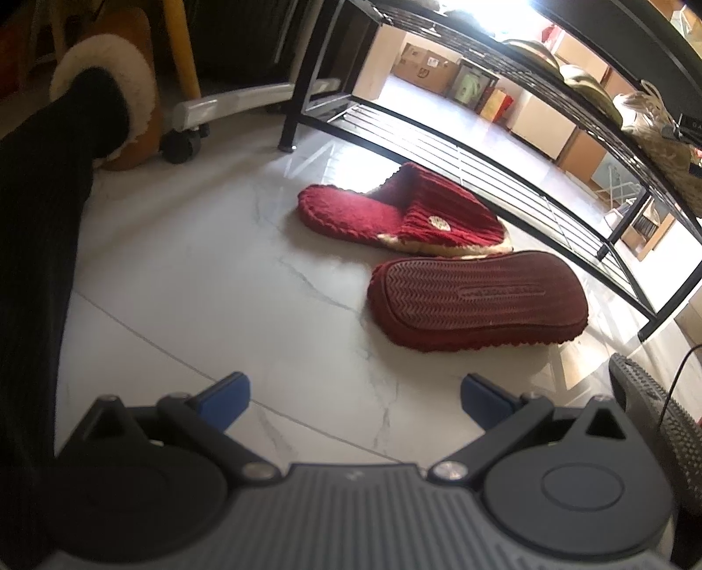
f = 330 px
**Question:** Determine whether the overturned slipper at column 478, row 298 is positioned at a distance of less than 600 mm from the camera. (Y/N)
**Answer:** Y

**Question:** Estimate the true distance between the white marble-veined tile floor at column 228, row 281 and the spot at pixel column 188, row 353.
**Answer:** They're about 71 mm apart.

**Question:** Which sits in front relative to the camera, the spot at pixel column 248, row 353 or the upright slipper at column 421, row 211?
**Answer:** The spot at pixel column 248, row 353.

